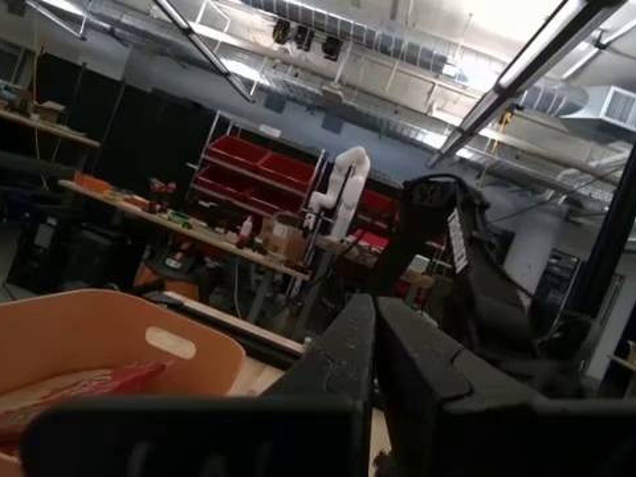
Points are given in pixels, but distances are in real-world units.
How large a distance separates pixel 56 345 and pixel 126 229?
8.893ft

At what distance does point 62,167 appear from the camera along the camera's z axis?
141.94 inches

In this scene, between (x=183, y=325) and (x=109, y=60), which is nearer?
(x=183, y=325)

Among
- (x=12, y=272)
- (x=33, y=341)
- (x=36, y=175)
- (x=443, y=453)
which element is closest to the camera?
(x=443, y=453)

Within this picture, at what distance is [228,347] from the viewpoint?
48.0cm

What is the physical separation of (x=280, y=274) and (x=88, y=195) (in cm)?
139.8

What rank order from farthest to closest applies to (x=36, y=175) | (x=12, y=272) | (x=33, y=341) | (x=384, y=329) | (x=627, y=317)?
(x=627, y=317)
(x=36, y=175)
(x=12, y=272)
(x=33, y=341)
(x=384, y=329)

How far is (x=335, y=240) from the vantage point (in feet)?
9.325

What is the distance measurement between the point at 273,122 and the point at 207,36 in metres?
1.117

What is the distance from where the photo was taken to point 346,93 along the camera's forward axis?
15.149 ft

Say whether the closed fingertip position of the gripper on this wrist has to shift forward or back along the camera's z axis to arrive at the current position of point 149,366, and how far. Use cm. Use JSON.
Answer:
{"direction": "forward", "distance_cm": 34.9}

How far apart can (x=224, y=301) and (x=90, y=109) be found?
8.840ft

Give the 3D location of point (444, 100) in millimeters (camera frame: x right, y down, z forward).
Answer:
(1326, -1447, 4422)

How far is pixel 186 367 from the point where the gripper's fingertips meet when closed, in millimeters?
429

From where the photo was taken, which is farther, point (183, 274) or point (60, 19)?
point (60, 19)

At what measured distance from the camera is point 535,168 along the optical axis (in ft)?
15.047

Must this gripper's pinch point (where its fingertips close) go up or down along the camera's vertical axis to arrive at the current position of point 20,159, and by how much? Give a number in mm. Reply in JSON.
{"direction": "up", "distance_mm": 614}

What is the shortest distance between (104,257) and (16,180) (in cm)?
151.6

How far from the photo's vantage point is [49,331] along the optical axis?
0.425 metres

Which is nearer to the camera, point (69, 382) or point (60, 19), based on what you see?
point (69, 382)

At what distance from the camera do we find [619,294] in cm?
457.3

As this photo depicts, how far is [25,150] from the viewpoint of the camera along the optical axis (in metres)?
3.669

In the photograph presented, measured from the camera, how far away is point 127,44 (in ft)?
16.609

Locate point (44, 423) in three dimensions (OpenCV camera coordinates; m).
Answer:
(-0.022, 0.015, 0.035)

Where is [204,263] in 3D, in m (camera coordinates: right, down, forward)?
(-0.800, 0.174, 3.092)

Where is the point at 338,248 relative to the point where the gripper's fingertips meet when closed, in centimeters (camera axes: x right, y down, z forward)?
(12.0, 4.4, 265.5)

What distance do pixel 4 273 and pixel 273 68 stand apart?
3240 mm
